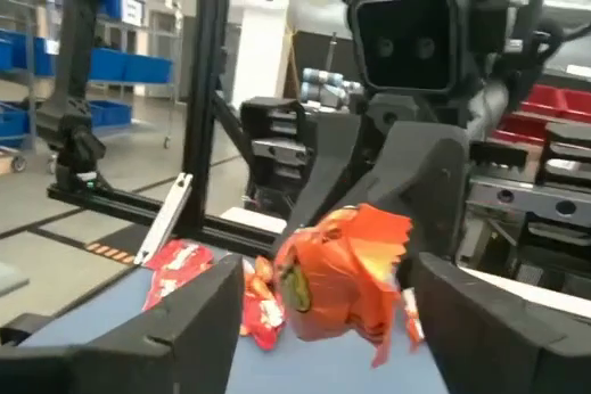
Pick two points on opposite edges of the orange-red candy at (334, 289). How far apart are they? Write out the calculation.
Physical size: about 3.6 cm
Edges: (325, 337), (351, 209)
Size in pixels = sqrt((351 - 325)^2 + (337 - 209)^2) = 131 px
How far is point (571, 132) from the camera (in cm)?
12.8
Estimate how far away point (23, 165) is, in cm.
288.5
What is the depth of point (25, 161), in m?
2.91
